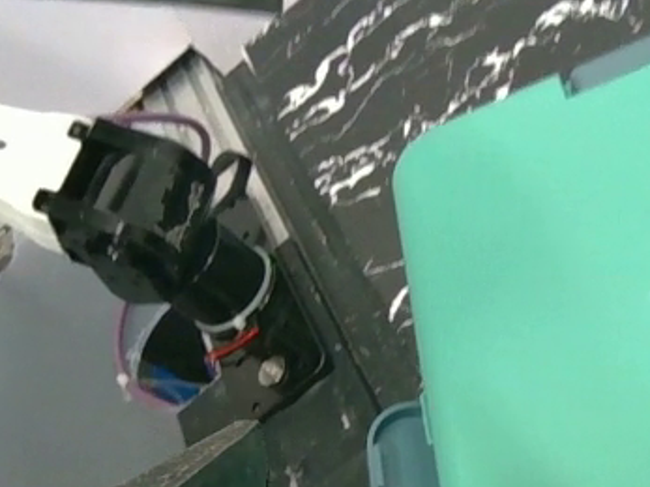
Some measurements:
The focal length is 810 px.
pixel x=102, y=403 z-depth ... 61.8 cm.
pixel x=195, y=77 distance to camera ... 79.8 cm.
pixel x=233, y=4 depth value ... 24.6 cm.
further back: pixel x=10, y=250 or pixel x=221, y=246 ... Pixel x=10, y=250.
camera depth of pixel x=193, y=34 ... 80.0 cm.
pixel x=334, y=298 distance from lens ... 53.8 cm.
